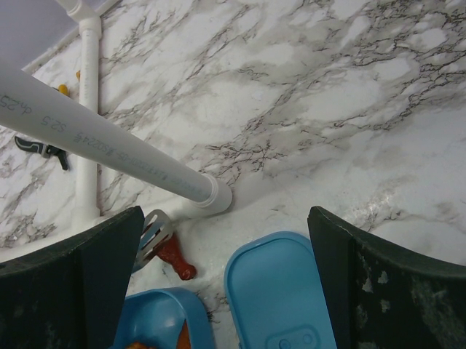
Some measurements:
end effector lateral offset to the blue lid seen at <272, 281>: 0.041 m to the right
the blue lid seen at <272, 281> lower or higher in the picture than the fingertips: lower
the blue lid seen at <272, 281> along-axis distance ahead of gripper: 0.015 m
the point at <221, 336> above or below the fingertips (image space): below
